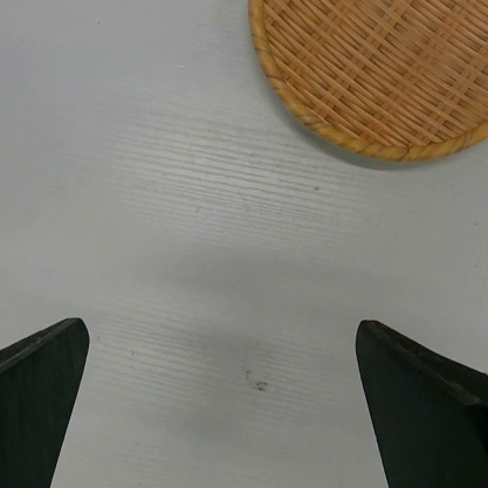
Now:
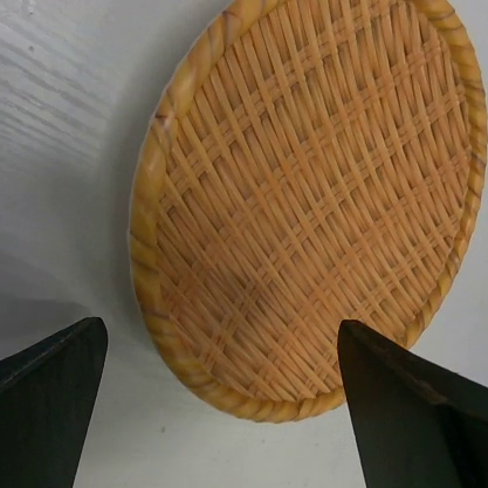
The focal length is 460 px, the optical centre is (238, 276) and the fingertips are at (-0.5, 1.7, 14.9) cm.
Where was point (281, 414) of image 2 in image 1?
[390, 152]
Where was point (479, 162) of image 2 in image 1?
out of view
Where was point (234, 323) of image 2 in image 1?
[338, 91]
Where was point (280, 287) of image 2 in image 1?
[376, 65]
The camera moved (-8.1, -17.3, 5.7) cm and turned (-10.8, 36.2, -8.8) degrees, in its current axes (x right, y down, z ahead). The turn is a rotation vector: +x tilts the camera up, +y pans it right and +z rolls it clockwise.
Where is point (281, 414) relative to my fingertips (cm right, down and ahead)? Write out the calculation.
Same point in image 1: (390, 152)
Lens distortion: small
Corrected for the turn = (390, 152) rotated by (10.8, -36.2, 8.8) degrees = (116, 57)
Parallax in y = 57 - 414 = -357 px
Pixels from centre = 57 - 276 = -219 px
Depth = (focal length · move down - pixels from centre · move ahead) / parallax = (460 · (-17.3) - (-219) · 5.7) / (-357) = (-7958 - (-1248.3)) / (-357) = -6709.7 / (-357) = 18.8 cm
Right of the camera = (x - centre x) · depth / focal length = (281 - 238) · 18.8 / 460 = 1.8 cm
Down from the camera = (y - centre y) · depth / focal length = (414 - 276) · 18.8 / 460 = 5.6 cm
Offset = (right, down, depth) - fingertips = (1.8, 5.6, 18.8) - (-0.5, 1.7, 14.9) = (2.3, 3.9, 3.9) cm
Would closing now pinch that exact spot? no
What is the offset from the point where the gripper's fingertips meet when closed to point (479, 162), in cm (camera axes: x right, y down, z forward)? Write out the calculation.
Same point in image 1: out of view, so can't triangulate
Depth by eye ≈ 21.1 cm
Right of the camera ≈ 11.2 cm
Down from the camera ≈ -5.3 cm
Offset = (right, down, depth) - fingertips = (11.2, -5.3, 21.1) - (-0.5, 1.7, 14.9) = (11.7, -7.0, 6.2) cm
Would closing now pinch that exact spot? no
